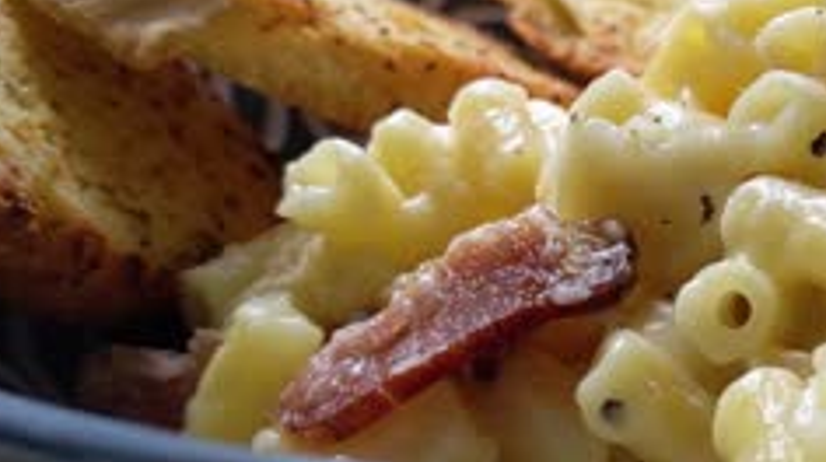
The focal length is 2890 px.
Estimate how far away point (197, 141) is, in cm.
36.5
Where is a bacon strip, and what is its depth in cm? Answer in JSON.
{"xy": [456, 316], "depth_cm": 29.6}
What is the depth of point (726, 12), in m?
0.322
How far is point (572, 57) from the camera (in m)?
0.436
